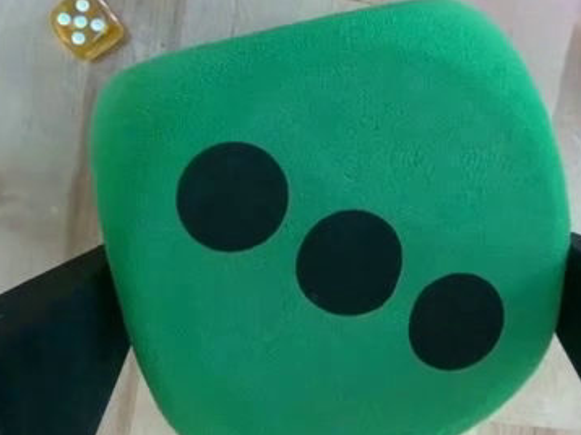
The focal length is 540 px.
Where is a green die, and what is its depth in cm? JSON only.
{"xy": [328, 164], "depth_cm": 8.4}
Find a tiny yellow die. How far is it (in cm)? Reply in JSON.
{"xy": [86, 25], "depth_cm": 14.1}
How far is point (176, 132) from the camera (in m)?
0.08
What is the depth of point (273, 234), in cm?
8.5
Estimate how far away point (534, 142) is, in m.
0.09
